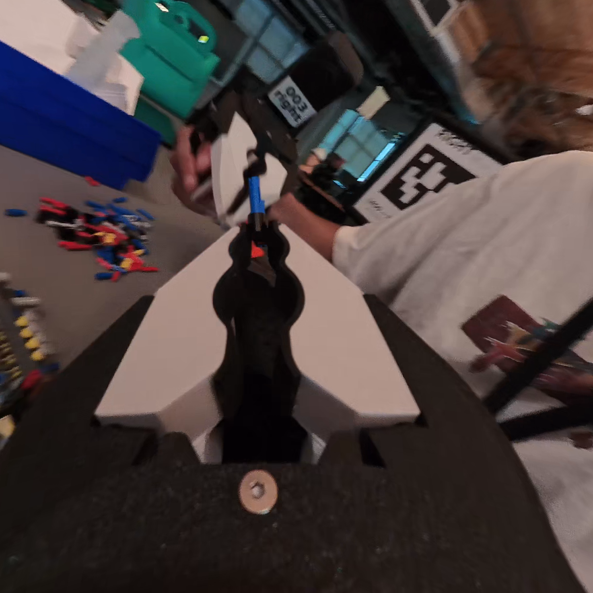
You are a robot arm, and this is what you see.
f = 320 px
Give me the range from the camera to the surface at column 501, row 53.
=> about 4082 millimeters
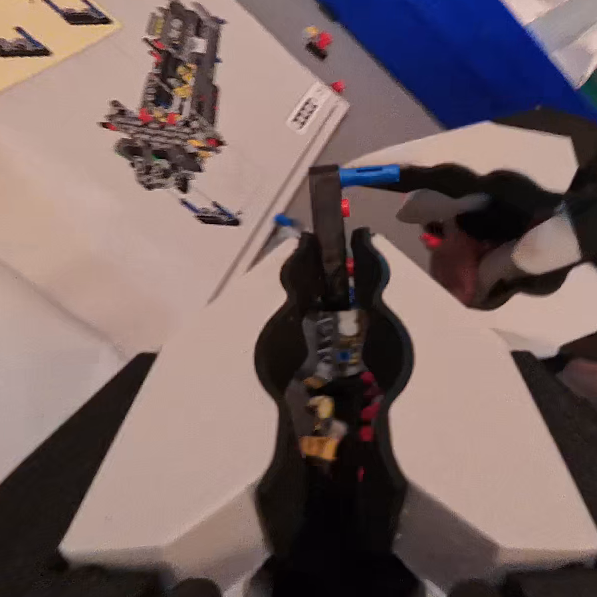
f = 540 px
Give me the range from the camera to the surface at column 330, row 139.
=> about 350 millimeters
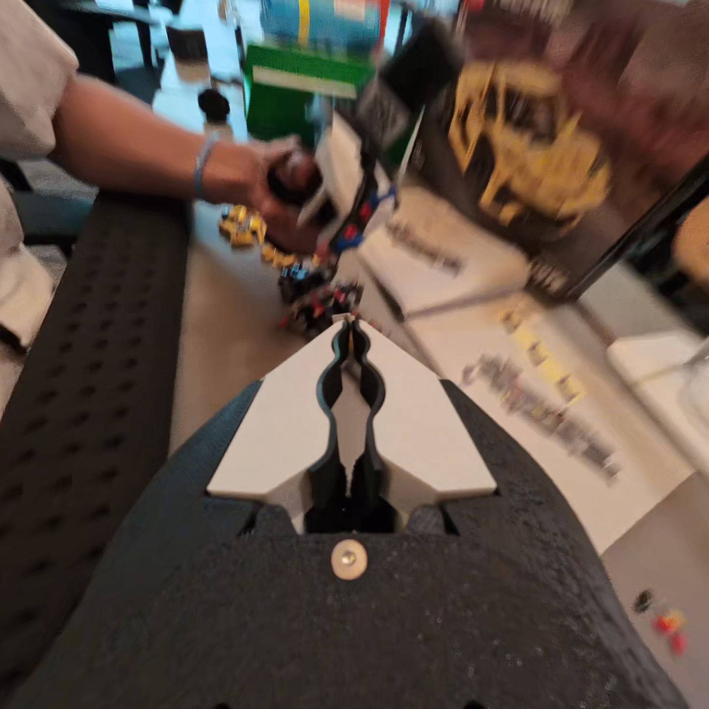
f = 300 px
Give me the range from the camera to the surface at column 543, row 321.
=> about 386 millimeters
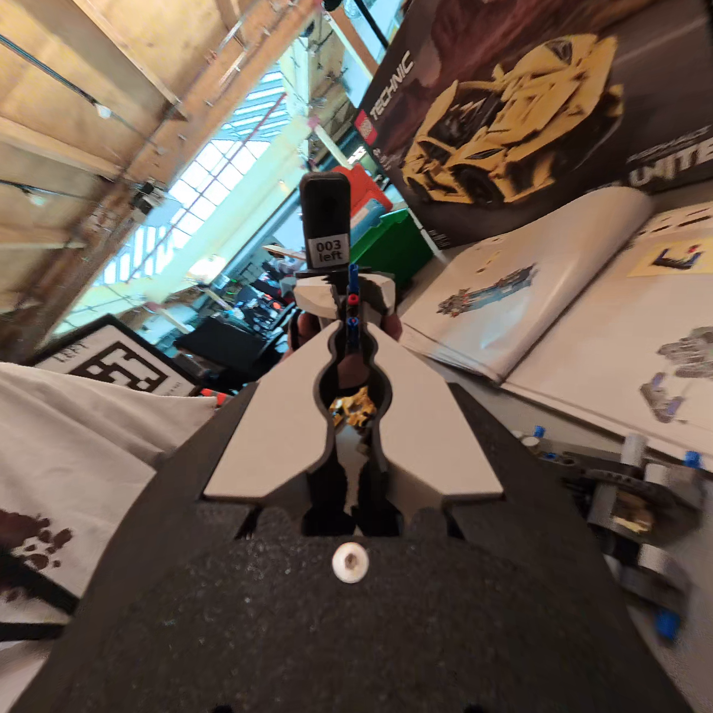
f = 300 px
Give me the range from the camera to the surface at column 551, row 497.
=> about 63 millimeters
